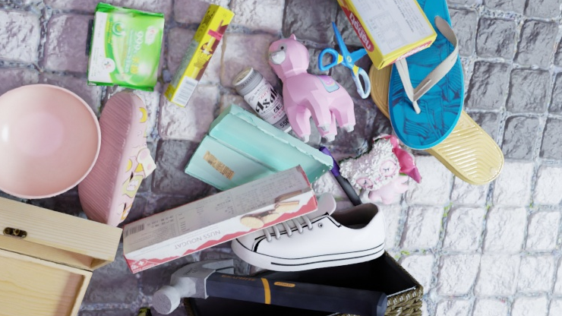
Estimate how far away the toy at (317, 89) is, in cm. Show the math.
Edge pixels: (291, 34), (331, 141)
True size parallel to the image plane ~ 16.8 cm
Apparent size = sqrt((331 - 291)**2 + (141 - 34)**2) = 114 px
Focal length ~ 700 px
Distance from the camera = focal length * true size / apparent size = 700 * 16.8 / 114 = 103.2 cm
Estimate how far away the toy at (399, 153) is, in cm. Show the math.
Edge pixels: (383, 134), (419, 182)
True size parallel to the image plane ~ 9.6 cm
Apparent size = sqrt((419 - 383)**2 + (182 - 134)**2) = 60 px
Distance from the camera = focal length * true size / apparent size = 700 * 9.6 / 60 = 112.0 cm
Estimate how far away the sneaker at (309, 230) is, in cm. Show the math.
Edge pixels: (231, 242), (384, 223)
True size parallel to the image plane ~ 23.3 cm
Apparent size = sqrt((384 - 231)**2 + (242 - 223)**2) = 154 px
Distance from the camera = focal length * true size / apparent size = 700 * 23.3 / 154 = 105.9 cm
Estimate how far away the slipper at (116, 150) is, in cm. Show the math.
Edge pixels: (136, 93), (97, 221)
True size parallel to the image plane ~ 18.5 cm
Apparent size = sqrt((136 - 97)**2 + (221 - 93)**2) = 134 px
Distance from the camera = focal length * true size / apparent size = 700 * 18.5 / 134 = 96.6 cm
